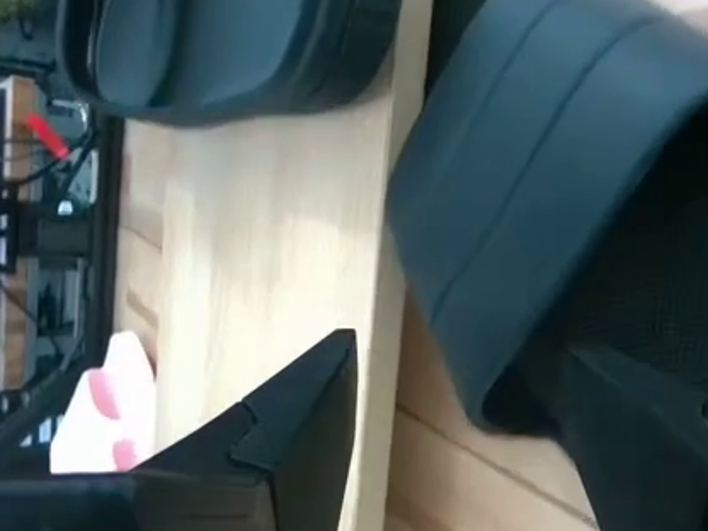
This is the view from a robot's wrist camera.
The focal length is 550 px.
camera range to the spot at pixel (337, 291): 7 inches
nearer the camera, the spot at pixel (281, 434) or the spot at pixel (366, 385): the spot at pixel (281, 434)
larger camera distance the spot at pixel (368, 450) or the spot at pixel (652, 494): the spot at pixel (368, 450)
